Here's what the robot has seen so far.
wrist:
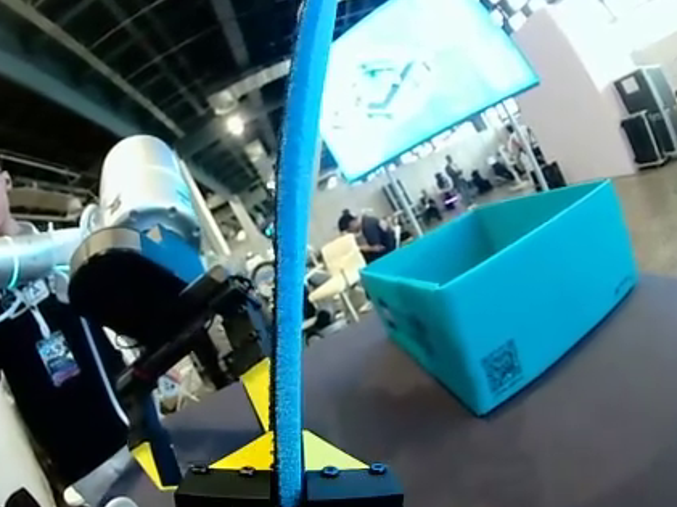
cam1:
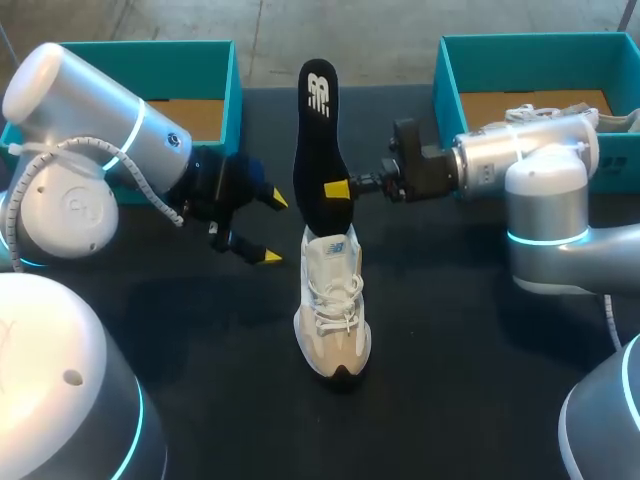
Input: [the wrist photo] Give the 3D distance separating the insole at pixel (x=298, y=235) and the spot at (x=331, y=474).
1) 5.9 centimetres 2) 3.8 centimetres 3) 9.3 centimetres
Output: 1)
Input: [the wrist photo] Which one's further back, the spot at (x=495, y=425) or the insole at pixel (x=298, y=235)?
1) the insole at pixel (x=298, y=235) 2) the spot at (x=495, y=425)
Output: 2)
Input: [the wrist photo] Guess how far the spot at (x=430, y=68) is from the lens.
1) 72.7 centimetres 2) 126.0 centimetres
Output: 2)
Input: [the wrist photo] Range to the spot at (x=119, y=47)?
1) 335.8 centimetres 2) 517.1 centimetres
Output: 1)
